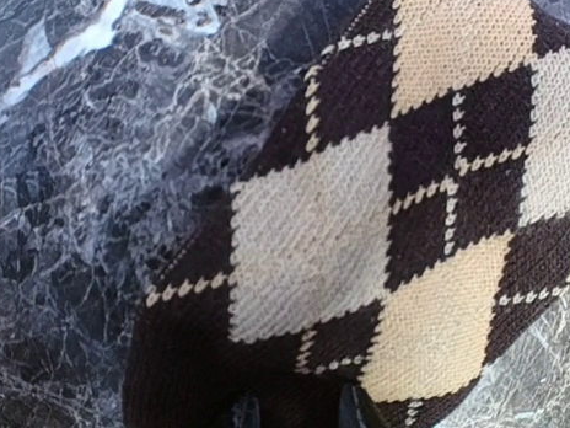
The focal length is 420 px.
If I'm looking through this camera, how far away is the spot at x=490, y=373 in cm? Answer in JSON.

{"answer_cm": 11.4}

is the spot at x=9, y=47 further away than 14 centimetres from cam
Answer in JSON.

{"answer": false}

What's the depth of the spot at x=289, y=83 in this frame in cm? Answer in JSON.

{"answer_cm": 9.5}

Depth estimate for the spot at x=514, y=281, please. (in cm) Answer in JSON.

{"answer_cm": 8.5}

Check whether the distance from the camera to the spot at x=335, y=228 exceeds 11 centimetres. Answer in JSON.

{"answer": false}

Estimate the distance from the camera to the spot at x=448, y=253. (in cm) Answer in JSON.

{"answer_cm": 8.5}

